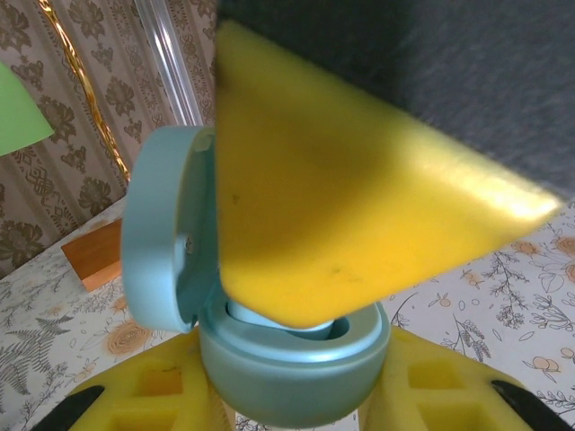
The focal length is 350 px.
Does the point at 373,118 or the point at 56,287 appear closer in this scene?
the point at 373,118

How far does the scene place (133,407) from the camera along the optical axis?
0.06 meters

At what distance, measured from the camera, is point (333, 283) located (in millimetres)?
44

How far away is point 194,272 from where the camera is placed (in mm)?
67

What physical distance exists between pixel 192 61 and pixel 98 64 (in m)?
0.20

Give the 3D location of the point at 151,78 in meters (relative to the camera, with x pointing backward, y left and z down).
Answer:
(-0.723, 0.289, -0.286)

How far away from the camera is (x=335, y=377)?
0.06 metres

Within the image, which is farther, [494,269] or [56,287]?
[56,287]

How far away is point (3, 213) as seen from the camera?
18.77 inches

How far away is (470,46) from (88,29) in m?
0.73

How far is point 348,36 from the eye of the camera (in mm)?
30

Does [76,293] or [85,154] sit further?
[85,154]

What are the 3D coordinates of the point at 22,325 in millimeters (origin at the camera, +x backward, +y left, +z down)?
(-366, 284, 116)

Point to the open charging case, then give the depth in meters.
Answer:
(296,359), 0.056 meters

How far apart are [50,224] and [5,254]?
73 millimetres

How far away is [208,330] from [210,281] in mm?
15

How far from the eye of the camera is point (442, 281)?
306 mm

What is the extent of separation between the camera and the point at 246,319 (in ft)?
0.21
